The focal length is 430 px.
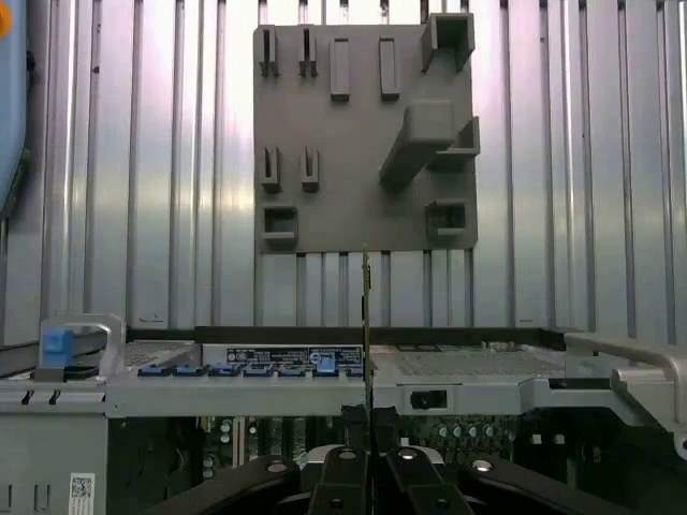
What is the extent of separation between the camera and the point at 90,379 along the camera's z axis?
0.24m

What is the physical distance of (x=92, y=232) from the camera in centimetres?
39.5

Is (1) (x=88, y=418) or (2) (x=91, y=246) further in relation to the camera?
(2) (x=91, y=246)

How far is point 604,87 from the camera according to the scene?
1.362 feet

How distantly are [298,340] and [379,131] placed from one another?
207mm

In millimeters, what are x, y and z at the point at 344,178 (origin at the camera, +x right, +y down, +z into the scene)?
(1, -79, 397)

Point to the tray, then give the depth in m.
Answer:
(354, 161), 0.398 m

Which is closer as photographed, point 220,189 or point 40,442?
point 40,442

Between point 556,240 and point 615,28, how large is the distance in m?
0.22

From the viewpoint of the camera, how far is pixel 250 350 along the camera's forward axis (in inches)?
14.74

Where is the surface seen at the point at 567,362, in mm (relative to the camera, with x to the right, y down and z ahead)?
(159, 71, 300)

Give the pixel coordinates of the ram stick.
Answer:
[365, 323]

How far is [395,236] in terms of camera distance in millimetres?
397

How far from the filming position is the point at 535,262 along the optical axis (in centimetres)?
40.4

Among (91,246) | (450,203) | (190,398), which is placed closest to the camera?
(190,398)

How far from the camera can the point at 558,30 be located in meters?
0.42

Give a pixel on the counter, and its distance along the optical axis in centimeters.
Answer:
(162, 161), 39.9 centimeters

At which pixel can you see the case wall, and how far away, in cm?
(269,400), 22.5 cm

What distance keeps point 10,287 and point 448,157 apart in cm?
41.6

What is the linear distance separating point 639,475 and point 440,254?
0.22m

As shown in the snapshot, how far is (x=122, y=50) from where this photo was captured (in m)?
0.40
